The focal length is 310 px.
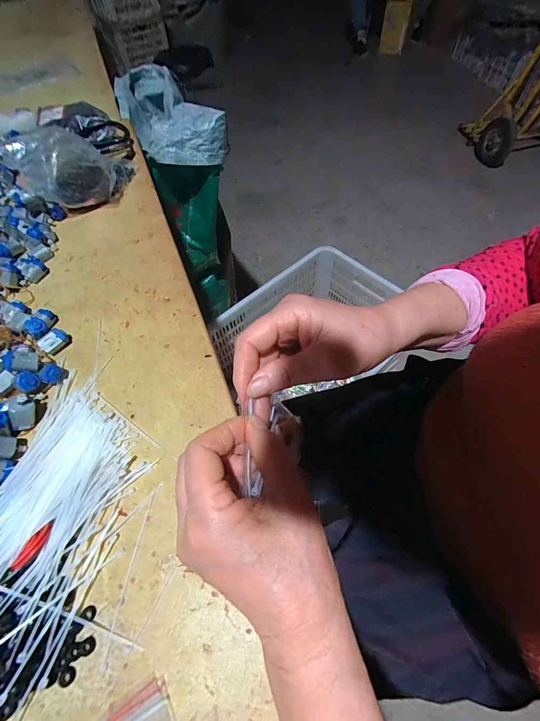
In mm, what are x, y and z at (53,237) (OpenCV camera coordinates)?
(-302, -170, 426)

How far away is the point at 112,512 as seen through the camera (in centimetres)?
25.4

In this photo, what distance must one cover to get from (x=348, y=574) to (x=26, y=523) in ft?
0.98

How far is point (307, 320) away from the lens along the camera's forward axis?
20.5 cm

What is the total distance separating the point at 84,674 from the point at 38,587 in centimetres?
6.5

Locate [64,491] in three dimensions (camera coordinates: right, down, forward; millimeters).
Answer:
(-170, 108, 253)

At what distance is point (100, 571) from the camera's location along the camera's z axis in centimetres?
23.5

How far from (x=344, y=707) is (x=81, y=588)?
0.653ft

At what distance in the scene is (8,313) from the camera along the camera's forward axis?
354 mm

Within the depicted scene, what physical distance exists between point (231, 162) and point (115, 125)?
4.363 ft

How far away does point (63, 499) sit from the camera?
25.0cm

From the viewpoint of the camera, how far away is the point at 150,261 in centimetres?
39.8

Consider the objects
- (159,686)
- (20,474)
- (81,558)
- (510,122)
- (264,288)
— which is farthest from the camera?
(510,122)

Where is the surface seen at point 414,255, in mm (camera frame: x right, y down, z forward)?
(656, -475, 1387)

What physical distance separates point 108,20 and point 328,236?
1.53 metres

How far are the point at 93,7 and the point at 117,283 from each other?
2.03m

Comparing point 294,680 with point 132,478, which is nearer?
point 294,680

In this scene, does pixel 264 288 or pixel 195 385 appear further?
pixel 264 288

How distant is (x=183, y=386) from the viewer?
0.31 m

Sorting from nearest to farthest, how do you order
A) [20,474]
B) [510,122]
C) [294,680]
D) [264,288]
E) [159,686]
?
[294,680] < [159,686] < [20,474] < [264,288] < [510,122]

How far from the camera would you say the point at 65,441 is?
0.28m

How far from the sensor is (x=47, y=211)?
440mm

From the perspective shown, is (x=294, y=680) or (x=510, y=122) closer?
(x=294, y=680)
